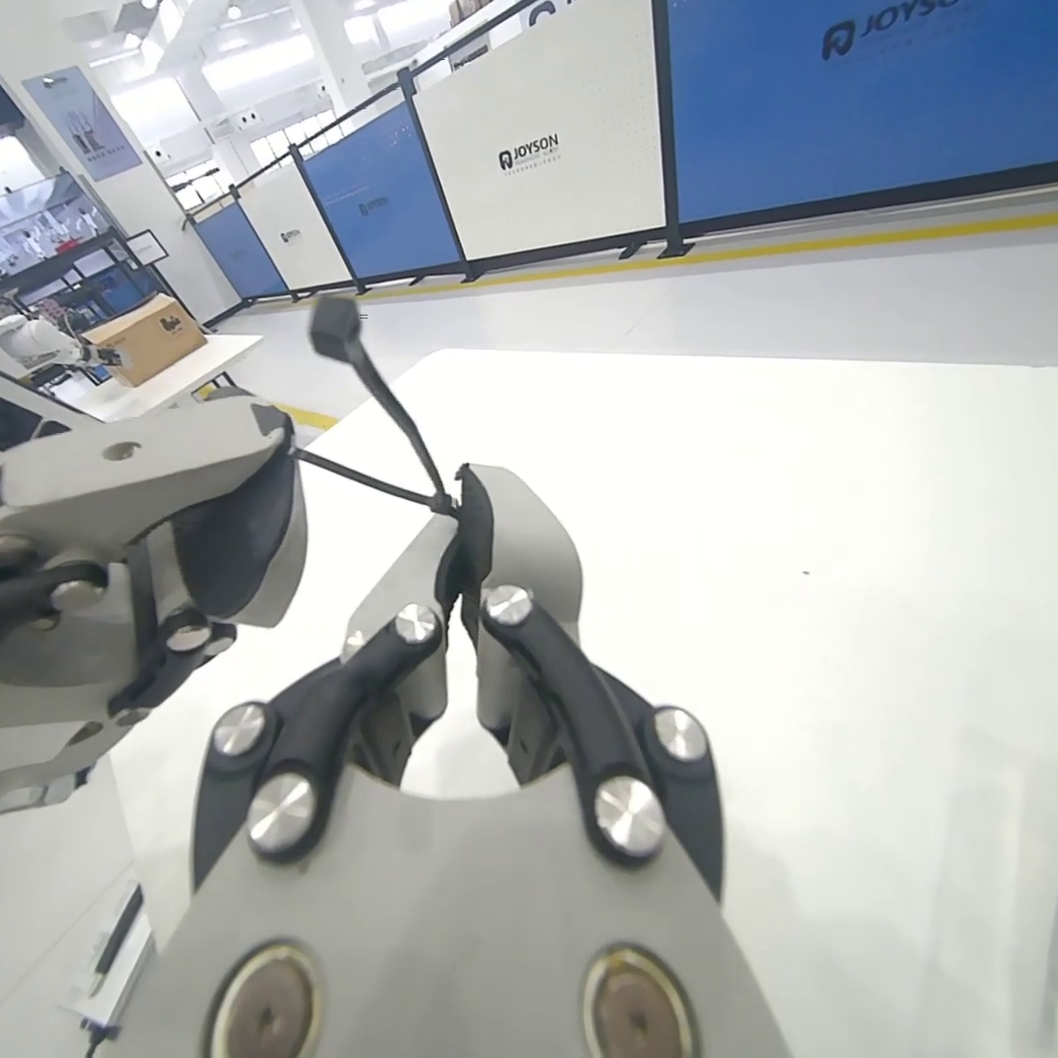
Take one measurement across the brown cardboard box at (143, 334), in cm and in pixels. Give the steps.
Physical size ≈ 20.5 cm
Opposite edges: (129, 312), (164, 368)
Size in the image = √((164 - 129)² + (368 - 312)²) = 66 px
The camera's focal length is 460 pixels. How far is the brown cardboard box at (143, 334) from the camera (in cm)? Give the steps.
Depth = focal length × physical size / size in the image = 460 × 20.5 / 66 = 142.9 cm
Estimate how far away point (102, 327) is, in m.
1.504
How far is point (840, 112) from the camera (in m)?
1.577
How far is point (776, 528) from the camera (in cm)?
28.5
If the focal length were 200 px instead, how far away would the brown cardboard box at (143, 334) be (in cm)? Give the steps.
Depth = focal length × physical size / size in the image = 200 × 20.5 / 66 = 62.1 cm
